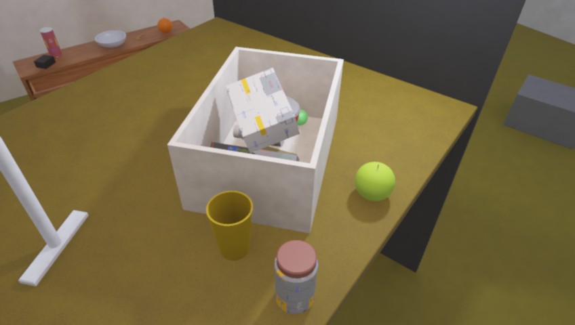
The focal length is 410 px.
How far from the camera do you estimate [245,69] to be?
1006 millimetres

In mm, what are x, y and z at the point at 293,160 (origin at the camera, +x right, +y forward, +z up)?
(13, 811, 5)

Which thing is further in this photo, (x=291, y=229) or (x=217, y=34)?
(x=217, y=34)

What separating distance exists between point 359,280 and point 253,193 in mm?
245

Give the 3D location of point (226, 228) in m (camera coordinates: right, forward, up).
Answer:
(-0.097, 0.655, -0.106)

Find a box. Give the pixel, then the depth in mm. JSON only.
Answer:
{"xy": [262, 110], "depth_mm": 803}

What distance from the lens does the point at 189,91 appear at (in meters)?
1.145

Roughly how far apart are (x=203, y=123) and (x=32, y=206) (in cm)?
33.0

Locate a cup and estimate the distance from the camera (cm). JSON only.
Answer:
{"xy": [231, 213], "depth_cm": 73.3}

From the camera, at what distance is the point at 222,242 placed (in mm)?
690

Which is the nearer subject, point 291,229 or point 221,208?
point 221,208

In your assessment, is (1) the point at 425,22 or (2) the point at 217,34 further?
(2) the point at 217,34

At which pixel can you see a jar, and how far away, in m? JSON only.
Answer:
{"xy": [295, 276], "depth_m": 0.585}

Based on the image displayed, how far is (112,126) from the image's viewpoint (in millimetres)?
1021

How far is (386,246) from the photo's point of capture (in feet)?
5.437

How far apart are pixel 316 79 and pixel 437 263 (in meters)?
1.072

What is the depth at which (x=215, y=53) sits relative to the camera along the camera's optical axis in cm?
131.7

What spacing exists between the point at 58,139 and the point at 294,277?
0.720m

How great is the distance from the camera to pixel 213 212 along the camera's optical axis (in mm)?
701

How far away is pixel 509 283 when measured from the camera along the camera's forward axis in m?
1.607
